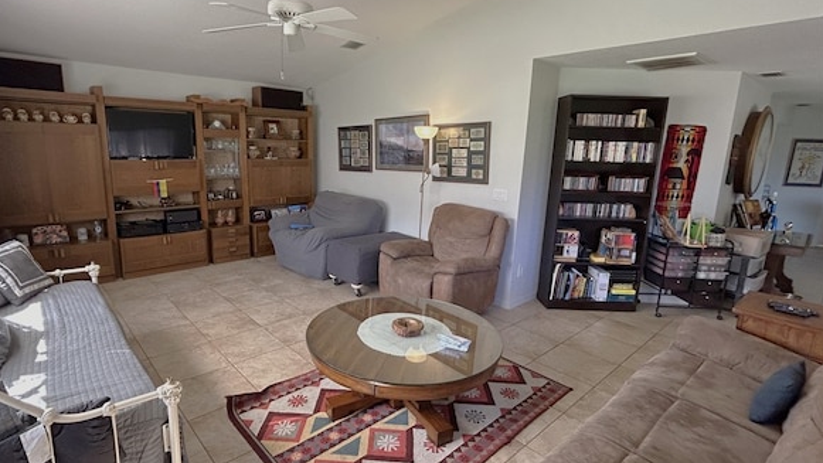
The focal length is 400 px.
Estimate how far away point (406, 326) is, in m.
2.314
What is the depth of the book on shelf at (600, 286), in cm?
382.8
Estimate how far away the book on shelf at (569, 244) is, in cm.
387.5
